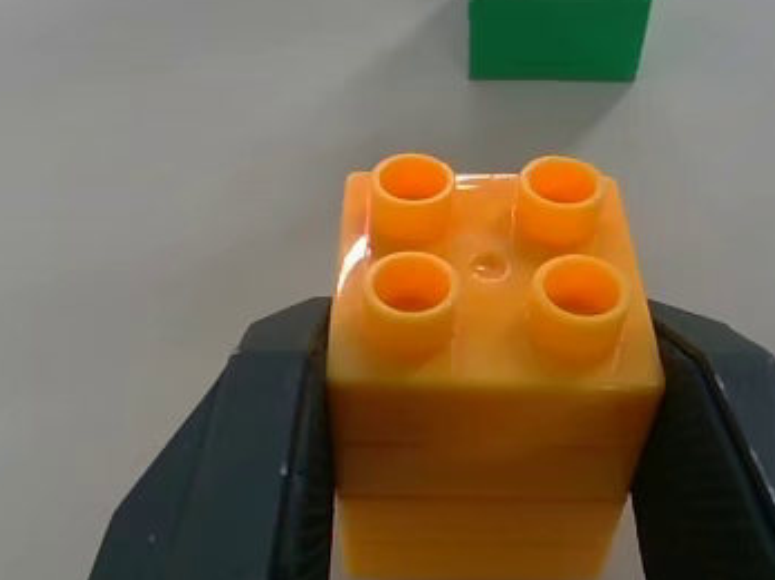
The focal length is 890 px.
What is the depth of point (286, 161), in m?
0.158
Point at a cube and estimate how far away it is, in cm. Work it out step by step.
Position in the image: (492, 384)
Edge pixels: (327, 367), (662, 372)
Size in the image = √((662 - 327)² + (372 - 367)²) = 335 px
Actual size ≈ 3.0 cm
Depth = focal length · actual size / size in the image = 890 · 3.0 / 335 = 8.0 cm
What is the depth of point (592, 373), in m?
0.080
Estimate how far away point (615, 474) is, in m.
0.089
